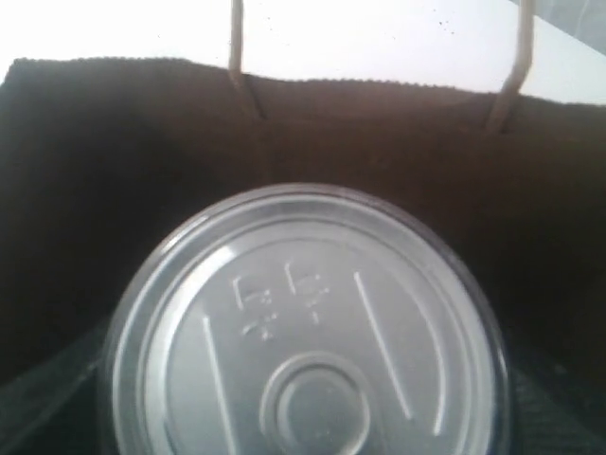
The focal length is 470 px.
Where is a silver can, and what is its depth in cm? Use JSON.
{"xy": [307, 333], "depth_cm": 8.5}
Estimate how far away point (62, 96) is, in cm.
14.0
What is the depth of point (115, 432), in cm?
8.0
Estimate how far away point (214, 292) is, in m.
0.087
